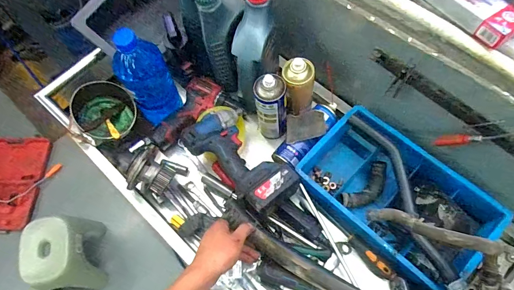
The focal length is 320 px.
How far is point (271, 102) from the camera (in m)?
0.664
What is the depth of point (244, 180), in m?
0.630
